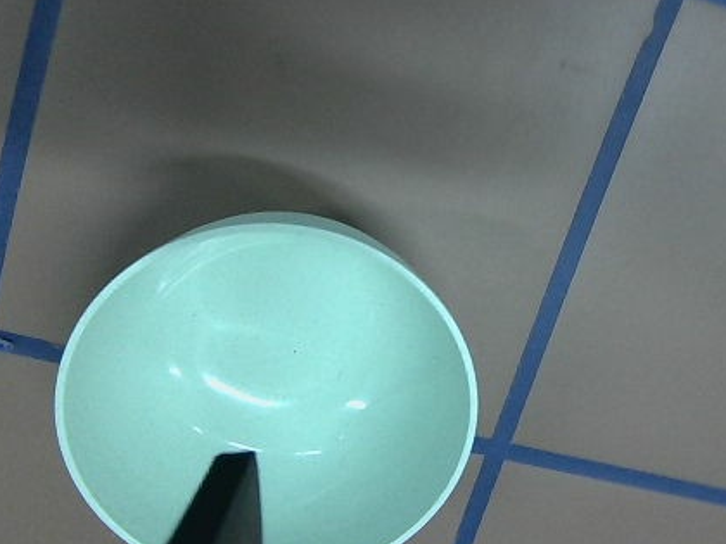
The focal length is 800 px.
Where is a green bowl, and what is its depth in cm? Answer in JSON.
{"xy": [277, 337], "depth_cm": 33.7}
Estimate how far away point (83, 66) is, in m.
0.307
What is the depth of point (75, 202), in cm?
32.1
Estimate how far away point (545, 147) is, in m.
0.336
